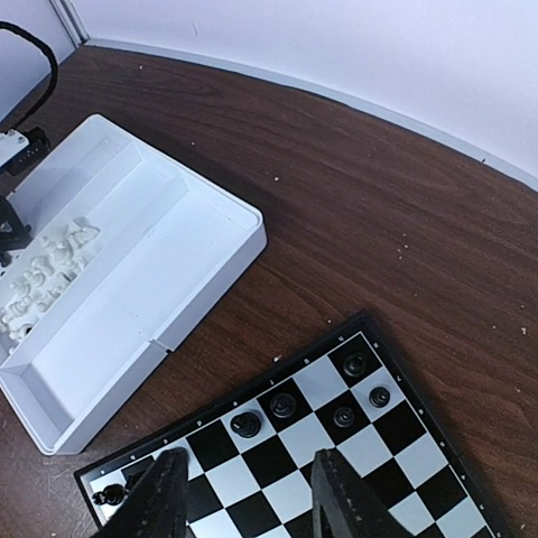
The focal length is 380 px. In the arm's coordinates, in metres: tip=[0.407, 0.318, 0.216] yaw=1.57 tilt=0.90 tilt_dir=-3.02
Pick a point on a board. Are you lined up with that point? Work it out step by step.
Board: at (249, 482)
Where the gripper would land, going straight down: (289, 454)
Gap right in the image ~ -0.030 m
Gap up in the image ~ -0.021 m
Image right, in the arm's axes = (cos(yaw), sin(yaw)) = (cos(1.57), sin(1.57)) = (0.001, 1.000)
Image up, in the arm's axes = (-sin(yaw), cos(yaw)) = (-1.000, 0.001)
Move = gap right * image right + gap up * image up = -0.030 * (0.001, 1.000) + (-0.021) * (-1.000, 0.001) = (0.021, -0.030) m
New position = tip + move = (0.407, 0.318) + (0.021, -0.030) = (0.428, 0.288) m
Distance to move = sqrt(0.021**2 + (-0.030)**2) = 0.037 m
Lined up (within 0.02 m)? 0.037 >= 0.02, so no
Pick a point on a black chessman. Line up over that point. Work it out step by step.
Black chessman: at (246, 423)
Where the gripper would land, going straight down: (289, 454)
Gap right in the image ~ -0.031 m
Gap up in the image ~ 0.025 m
Image right, in the arm's axes = (cos(yaw), sin(yaw)) = (cos(1.57), sin(1.57)) = (0.001, 1.000)
Image up, in the arm's axes = (-sin(yaw), cos(yaw)) = (-1.000, 0.001)
Move = gap right * image right + gap up * image up = -0.031 * (0.001, 1.000) + 0.025 * (-1.000, 0.001) = (-0.025, -0.031) m
New position = tip + move = (0.407, 0.318) + (-0.025, -0.031) = (0.382, 0.287) m
Distance to move = sqrt((-0.025)**2 + (-0.031)**2) = 0.040 m
Lined up before the move (within 0.02 m)? 0.040 >= 0.02, so no
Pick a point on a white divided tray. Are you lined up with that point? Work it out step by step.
White divided tray: at (176, 240)
Where the gripper would land, going straight down: (289, 454)
Gap right in the image ~ -0.097 m
Gap up in the image ~ 0.194 m
Image right, in the arm's axes = (cos(yaw), sin(yaw)) = (cos(1.57), sin(1.57)) = (0.001, 1.000)
Image up, in the arm's axes = (-sin(yaw), cos(yaw)) = (-1.000, 0.001)
Move = gap right * image right + gap up * image up = -0.097 * (0.001, 1.000) + 0.194 * (-1.000, 0.001) = (-0.194, -0.097) m
New position = tip + move = (0.407, 0.318) + (-0.194, -0.097) = (0.213, 0.221) m
Distance to move = sqrt((-0.194)**2 + (-0.097)**2) = 0.217 m
Lined up (within 0.02 m)? 0.217 >= 0.02, so no
